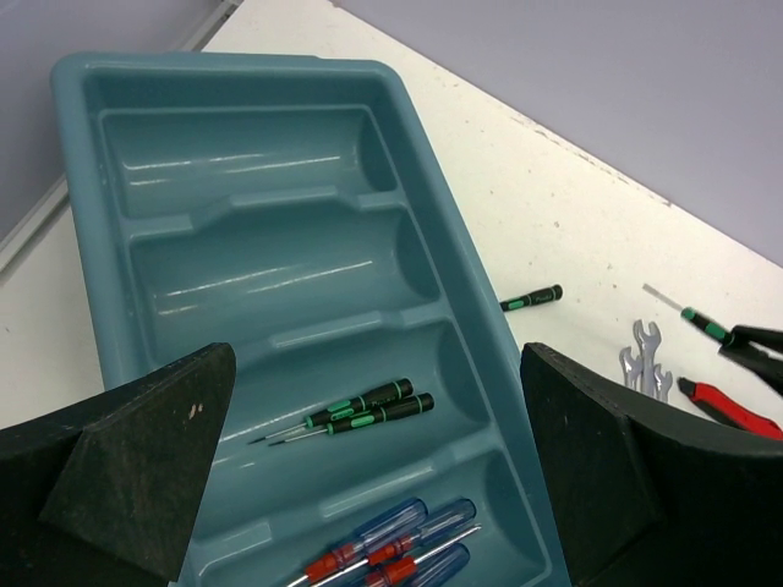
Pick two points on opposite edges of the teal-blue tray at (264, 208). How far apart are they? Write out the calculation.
Actual size: about 29.3 cm
Edge pixels: (101, 369), (488, 282)
Size in the image = sqrt((488 - 101)^2 + (369 - 282)^2) = 397 px
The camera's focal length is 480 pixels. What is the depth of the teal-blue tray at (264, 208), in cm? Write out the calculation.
Distance = focal length * actual size / size in the image = 480 * 29.3 / 397 = 35.4 cm
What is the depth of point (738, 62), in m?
0.537
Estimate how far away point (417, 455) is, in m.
0.395
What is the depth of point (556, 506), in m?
0.120
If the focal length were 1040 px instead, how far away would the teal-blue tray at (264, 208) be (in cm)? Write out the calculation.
Distance = focal length * actual size / size in the image = 1040 * 29.3 / 397 = 76.8 cm
